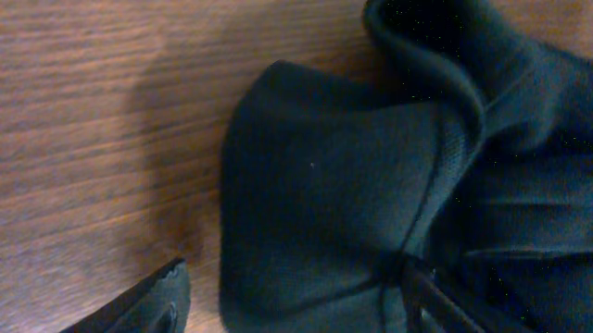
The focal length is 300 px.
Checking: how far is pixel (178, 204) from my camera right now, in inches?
4.2 inches
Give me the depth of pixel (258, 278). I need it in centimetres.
9.4 centimetres
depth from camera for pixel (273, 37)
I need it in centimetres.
11.8 centimetres
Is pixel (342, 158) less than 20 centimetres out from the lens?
yes
